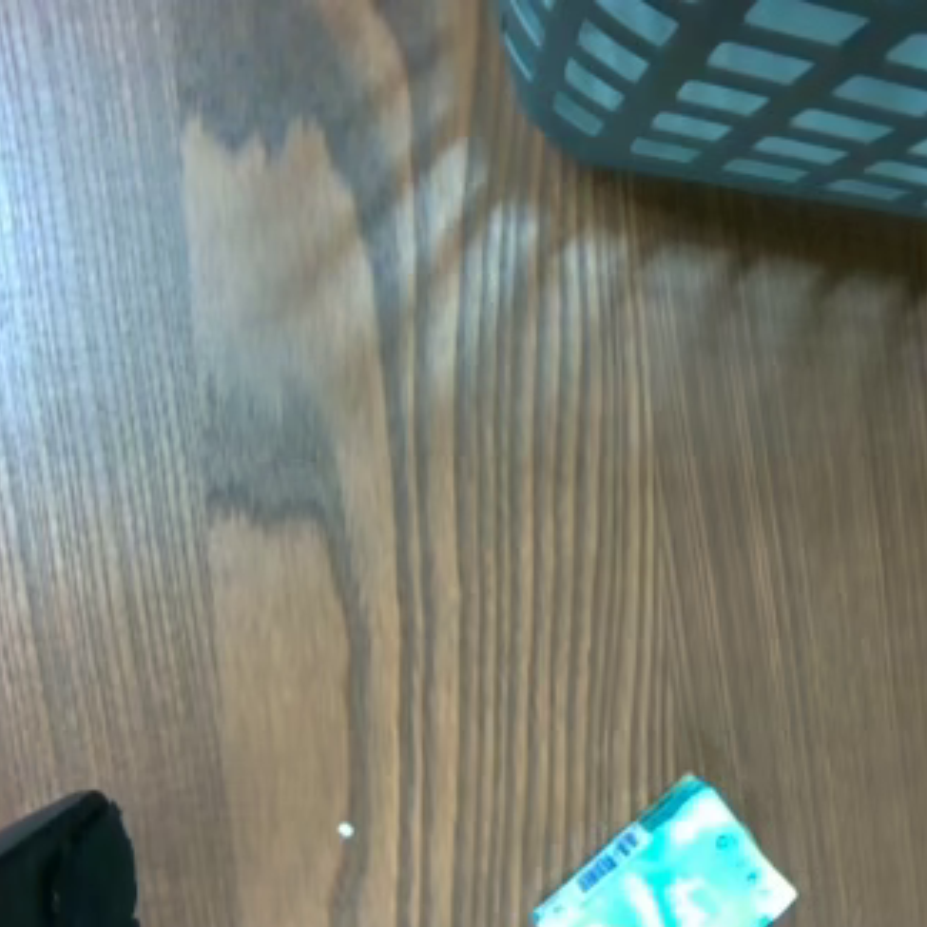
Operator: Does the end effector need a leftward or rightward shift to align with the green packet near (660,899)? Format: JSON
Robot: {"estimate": "right"}
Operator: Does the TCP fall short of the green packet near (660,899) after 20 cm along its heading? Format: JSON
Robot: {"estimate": false}
